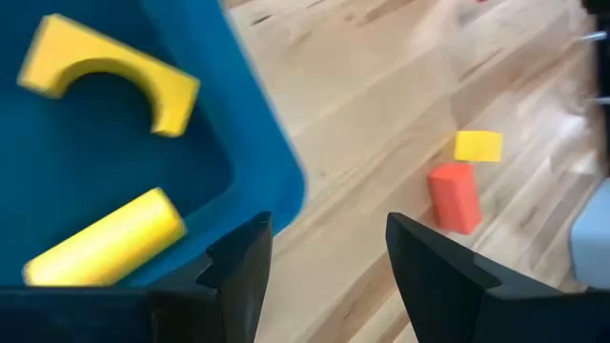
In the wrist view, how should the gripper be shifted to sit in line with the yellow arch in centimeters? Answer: 9.3 cm to the left, then 5.9 cm up.
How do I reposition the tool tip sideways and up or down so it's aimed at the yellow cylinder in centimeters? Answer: 10.2 cm to the left, then 2.1 cm down.
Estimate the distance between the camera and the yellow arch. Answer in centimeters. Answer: About 13.3 cm.
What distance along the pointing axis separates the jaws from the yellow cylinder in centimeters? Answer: About 2.5 cm.
